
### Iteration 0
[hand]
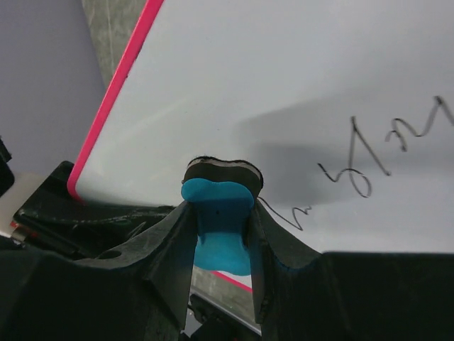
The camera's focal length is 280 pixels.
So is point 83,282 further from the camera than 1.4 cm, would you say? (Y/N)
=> Y
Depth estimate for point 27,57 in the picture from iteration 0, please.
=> 52.8 cm
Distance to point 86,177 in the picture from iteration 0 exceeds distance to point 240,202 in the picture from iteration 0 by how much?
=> 9.5 cm

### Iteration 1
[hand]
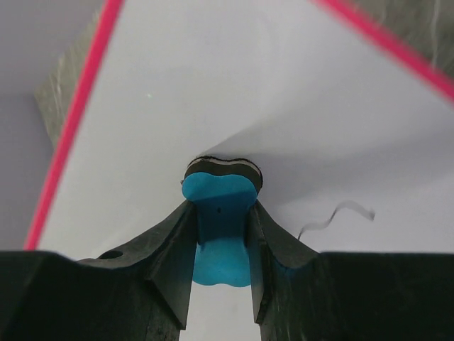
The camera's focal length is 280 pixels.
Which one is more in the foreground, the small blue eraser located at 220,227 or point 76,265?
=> point 76,265
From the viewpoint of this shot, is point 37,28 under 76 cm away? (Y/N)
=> Y
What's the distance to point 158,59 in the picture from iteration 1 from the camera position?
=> 12.3 cm
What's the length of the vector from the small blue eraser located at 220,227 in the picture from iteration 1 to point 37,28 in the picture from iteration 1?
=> 49.1 cm
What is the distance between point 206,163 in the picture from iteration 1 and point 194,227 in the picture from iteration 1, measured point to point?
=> 3.8 cm
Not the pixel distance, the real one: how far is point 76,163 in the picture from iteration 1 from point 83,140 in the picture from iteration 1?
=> 1.3 cm
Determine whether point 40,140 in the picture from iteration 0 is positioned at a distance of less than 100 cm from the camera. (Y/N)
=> Y
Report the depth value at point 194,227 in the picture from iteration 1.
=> 10.0 cm
